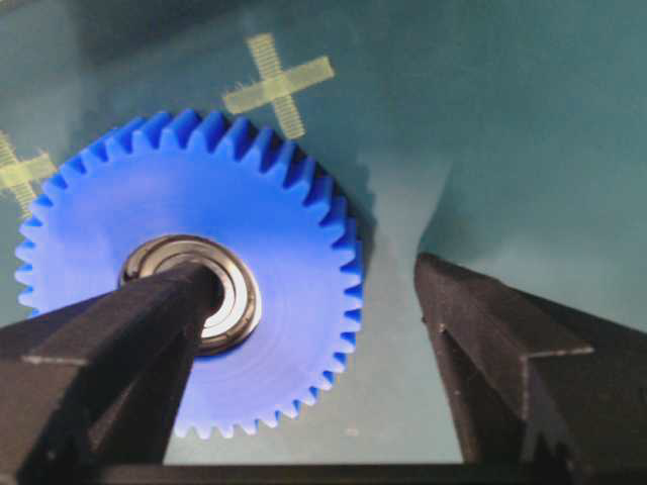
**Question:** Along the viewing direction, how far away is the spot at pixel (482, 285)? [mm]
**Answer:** Looks like 124 millimetres.

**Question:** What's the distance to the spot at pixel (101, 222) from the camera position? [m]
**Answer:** 0.151 metres from the camera.

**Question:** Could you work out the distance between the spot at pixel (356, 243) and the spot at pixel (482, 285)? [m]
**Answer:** Around 0.045 metres.

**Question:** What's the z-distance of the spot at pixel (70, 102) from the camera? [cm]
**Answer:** I'd estimate 15.9 centimetres.

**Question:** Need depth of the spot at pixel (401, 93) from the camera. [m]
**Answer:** 0.153 metres.

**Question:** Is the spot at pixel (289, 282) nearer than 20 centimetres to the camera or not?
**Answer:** Yes

